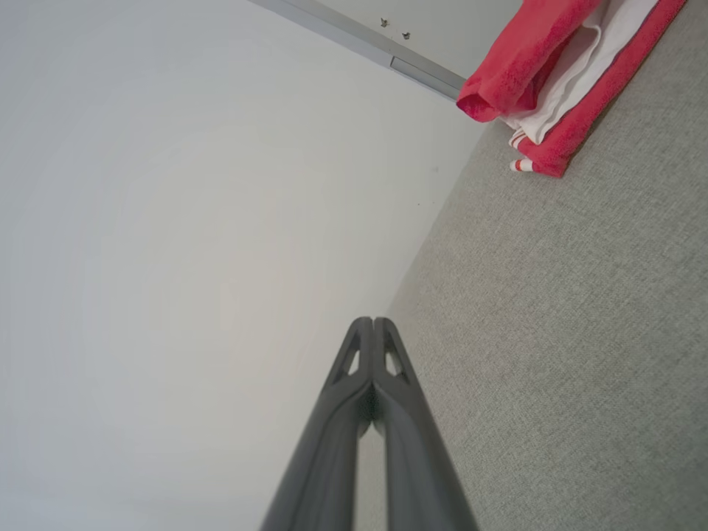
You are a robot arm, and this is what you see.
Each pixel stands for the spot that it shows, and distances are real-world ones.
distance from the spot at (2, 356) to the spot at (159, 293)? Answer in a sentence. From the spot at (2, 356) to the spot at (159, 293) it is 272 millimeters.
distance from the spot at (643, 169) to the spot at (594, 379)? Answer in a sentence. From the spot at (643, 169) to the spot at (594, 379) it is 100 millimeters.
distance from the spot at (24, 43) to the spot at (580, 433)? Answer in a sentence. From the spot at (24, 43) to the spot at (580, 433) it is 653 millimeters.
